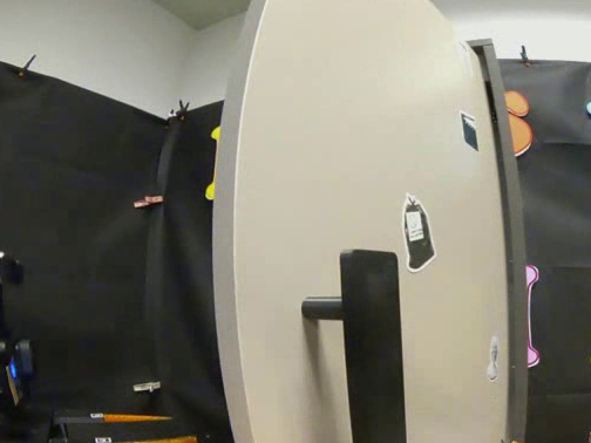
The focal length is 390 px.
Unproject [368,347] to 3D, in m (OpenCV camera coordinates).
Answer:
(0.026, 0.053, 0.130)

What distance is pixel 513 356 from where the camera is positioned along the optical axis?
32.8cm

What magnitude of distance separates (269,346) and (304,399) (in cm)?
3.2

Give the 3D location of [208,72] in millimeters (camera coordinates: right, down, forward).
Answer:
(-418, -743, 1521)

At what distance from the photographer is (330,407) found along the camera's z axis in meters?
0.147

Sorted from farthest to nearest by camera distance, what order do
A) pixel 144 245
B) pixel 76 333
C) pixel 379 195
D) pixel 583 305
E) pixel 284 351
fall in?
pixel 144 245, pixel 76 333, pixel 583 305, pixel 379 195, pixel 284 351

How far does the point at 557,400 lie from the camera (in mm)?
674

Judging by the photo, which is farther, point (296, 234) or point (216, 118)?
point (216, 118)

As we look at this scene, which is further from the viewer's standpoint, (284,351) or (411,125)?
(411,125)

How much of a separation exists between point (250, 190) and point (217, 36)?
182.3 cm

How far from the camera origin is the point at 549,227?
78.1cm

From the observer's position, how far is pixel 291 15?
0.583 feet

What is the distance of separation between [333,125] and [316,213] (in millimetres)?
56

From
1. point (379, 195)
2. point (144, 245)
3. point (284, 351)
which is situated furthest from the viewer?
point (144, 245)

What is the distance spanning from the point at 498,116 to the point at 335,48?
0.295 m

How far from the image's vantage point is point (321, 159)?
0.176 m

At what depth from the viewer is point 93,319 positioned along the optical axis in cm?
104.9

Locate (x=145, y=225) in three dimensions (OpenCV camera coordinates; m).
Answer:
(-0.539, -0.003, 1.283)

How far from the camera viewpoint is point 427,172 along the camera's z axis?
250 millimetres

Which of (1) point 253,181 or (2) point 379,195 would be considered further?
(2) point 379,195

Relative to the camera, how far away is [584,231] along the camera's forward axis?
731 millimetres

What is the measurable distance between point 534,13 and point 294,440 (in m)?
1.459

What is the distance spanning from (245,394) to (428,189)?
0.634ft
